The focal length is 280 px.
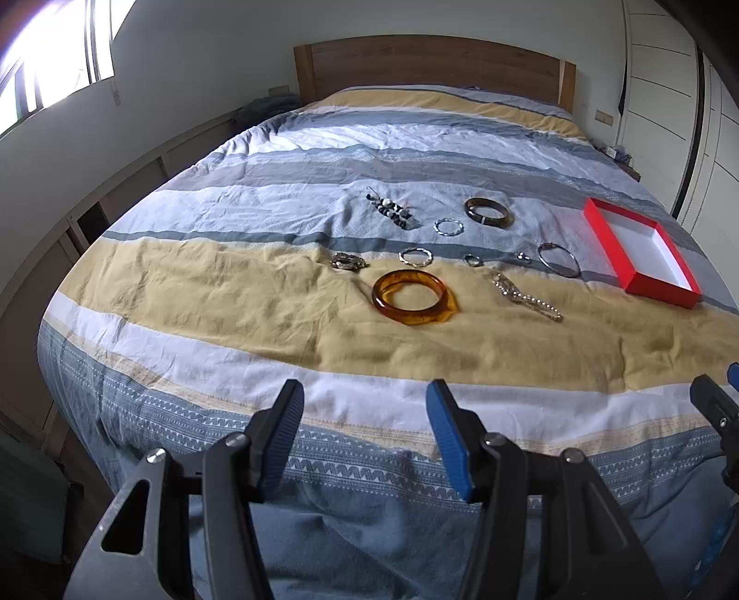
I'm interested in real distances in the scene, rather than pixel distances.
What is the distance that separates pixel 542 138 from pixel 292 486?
1.344 metres

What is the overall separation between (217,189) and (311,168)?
0.724 ft

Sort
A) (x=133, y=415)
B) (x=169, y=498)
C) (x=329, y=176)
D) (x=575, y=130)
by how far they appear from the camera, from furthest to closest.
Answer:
(x=575, y=130), (x=329, y=176), (x=133, y=415), (x=169, y=498)

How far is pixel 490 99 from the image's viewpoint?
111.0 centimetres

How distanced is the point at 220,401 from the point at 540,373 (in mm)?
283

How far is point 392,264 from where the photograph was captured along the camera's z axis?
0.328 metres

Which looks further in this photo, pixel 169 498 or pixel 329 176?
pixel 329 176

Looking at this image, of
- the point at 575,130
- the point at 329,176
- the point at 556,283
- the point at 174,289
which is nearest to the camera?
the point at 556,283

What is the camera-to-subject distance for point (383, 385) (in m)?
0.226

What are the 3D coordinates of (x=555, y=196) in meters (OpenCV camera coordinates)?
(0.385, -0.233, 0.447)

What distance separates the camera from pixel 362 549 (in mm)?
133

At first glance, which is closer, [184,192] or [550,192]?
[550,192]

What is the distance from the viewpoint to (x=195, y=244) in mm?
379

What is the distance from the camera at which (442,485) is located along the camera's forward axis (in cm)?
15.7

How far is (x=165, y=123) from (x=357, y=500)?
177.8 centimetres

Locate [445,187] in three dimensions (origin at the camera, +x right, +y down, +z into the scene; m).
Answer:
(0.138, -0.213, 0.445)

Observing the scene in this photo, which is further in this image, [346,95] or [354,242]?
[346,95]

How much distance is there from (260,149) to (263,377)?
806 millimetres

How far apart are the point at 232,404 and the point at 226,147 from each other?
92.2 centimetres

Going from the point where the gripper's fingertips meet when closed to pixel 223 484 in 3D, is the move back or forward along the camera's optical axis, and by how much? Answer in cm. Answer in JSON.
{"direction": "back", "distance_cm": 7.7}

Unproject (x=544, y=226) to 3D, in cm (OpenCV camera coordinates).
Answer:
(28.0, -13.2, 36.8)

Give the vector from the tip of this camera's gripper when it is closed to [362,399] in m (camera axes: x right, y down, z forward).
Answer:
(-0.003, 0.036, 0.088)

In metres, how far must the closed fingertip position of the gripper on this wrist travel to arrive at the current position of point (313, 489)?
0.091

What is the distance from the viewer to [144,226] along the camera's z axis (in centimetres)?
45.4

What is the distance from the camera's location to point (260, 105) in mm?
1458

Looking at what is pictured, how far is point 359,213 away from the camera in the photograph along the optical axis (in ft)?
1.320

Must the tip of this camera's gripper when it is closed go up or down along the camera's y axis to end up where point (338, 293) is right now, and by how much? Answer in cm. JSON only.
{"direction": "up", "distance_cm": 5.3}
